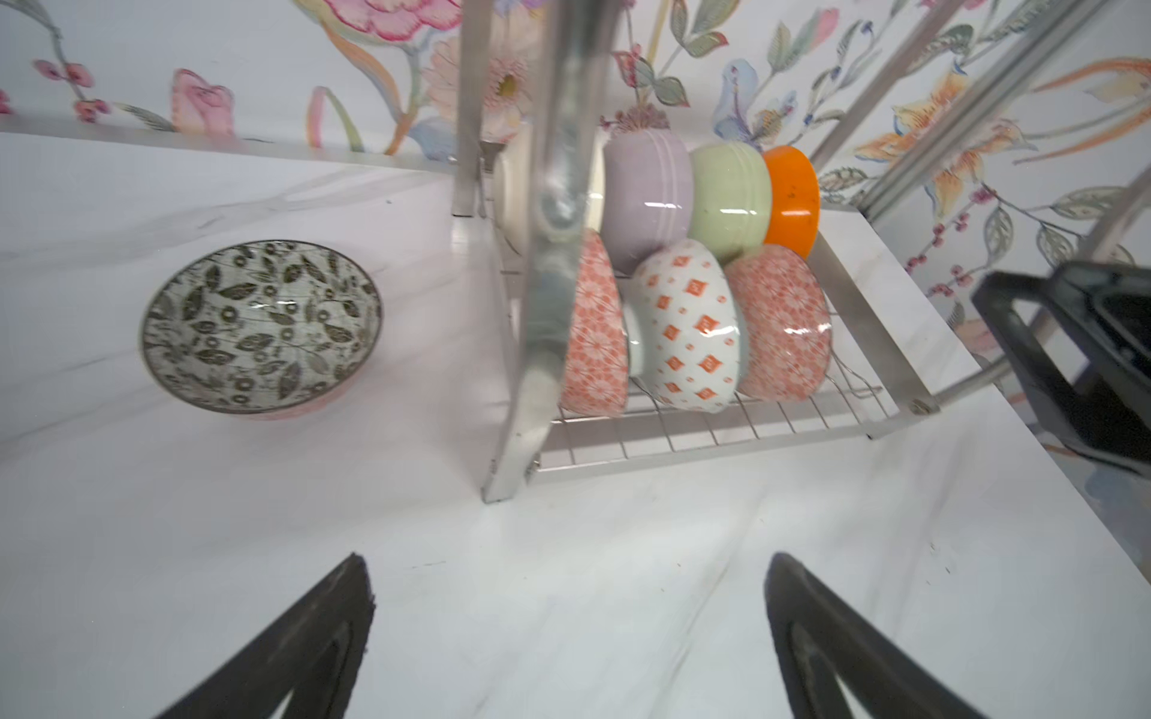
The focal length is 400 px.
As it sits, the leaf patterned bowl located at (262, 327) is 5.2 cm tall.
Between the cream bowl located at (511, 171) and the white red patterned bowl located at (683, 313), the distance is 15.2 cm.
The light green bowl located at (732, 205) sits 32.5 cm from the camera.
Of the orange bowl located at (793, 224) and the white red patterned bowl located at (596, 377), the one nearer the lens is the white red patterned bowl.
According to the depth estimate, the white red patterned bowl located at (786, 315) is 26.8 cm from the camera.
